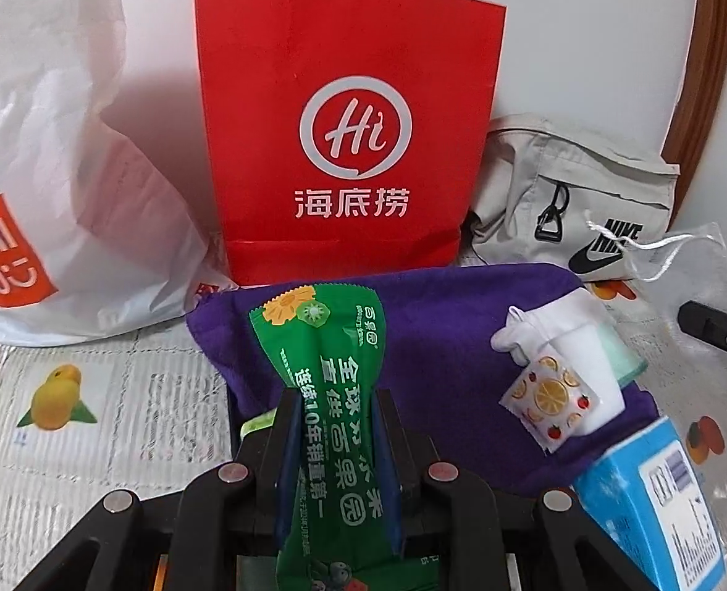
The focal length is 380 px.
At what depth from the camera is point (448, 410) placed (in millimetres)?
277

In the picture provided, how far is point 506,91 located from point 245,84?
32.0cm

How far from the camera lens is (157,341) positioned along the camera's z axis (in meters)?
0.293

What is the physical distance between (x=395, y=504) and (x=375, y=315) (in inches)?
3.16

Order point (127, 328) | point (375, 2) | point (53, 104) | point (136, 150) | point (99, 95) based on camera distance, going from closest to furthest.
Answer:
point (53, 104) → point (99, 95) → point (375, 2) → point (136, 150) → point (127, 328)

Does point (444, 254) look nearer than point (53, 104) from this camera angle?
No

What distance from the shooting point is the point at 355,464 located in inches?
4.09

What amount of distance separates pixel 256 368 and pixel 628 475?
281 millimetres

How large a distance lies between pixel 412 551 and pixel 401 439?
3.0cm

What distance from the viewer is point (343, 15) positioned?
20.5cm

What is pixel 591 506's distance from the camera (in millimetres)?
211

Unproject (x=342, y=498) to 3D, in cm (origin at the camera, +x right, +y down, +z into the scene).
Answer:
(-0.5, 5.7, 9.6)

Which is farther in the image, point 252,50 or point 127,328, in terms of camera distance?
point 127,328

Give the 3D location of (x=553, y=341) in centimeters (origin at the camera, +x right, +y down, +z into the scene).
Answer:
(14.8, 3.4, 26.7)

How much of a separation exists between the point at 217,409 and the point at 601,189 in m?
0.428

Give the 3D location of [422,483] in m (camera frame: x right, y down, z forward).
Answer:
(0.013, 0.040, 0.073)

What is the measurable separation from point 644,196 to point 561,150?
16.5 centimetres

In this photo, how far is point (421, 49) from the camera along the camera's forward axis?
0.231 metres

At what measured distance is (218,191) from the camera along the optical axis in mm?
285

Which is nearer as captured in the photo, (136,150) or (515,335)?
(136,150)

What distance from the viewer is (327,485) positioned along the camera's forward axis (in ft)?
0.322

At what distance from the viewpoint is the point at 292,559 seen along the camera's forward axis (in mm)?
84

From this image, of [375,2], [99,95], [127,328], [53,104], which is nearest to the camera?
[53,104]
